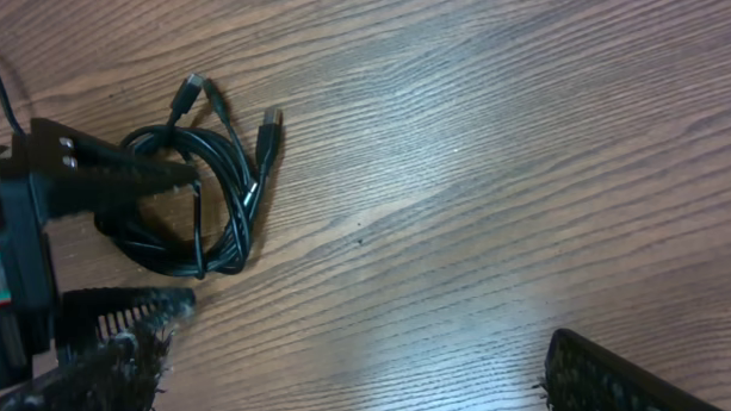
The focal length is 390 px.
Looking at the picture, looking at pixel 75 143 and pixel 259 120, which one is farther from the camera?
pixel 259 120

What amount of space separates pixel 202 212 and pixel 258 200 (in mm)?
59

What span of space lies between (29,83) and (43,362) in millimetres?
221

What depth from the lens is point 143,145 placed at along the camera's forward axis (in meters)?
0.280

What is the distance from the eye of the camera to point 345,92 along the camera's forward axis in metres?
0.268

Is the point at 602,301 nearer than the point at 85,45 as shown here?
Yes

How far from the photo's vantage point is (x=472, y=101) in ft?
0.836

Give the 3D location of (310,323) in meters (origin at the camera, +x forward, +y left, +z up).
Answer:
(0.283, 0.040, -0.087)

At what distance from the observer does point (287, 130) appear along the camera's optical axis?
0.277 m

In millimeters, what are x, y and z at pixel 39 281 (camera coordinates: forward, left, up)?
(168, 144, -34)

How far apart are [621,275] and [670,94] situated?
11.5 cm

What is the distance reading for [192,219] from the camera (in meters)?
0.293

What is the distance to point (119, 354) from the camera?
0.076m

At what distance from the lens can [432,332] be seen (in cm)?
26.9

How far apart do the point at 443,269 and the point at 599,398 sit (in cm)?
18.8

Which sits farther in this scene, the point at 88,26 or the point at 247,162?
the point at 88,26

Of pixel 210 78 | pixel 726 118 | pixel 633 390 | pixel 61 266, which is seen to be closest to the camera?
pixel 633 390

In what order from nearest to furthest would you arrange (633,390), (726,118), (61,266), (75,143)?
(633,390) → (75,143) → (726,118) → (61,266)

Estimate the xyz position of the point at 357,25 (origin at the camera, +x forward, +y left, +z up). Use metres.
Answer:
(0.264, 0.006, 0.123)

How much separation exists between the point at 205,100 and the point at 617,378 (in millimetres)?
293

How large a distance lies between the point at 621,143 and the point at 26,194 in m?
0.309

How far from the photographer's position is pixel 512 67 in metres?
0.249

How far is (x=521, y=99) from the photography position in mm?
250
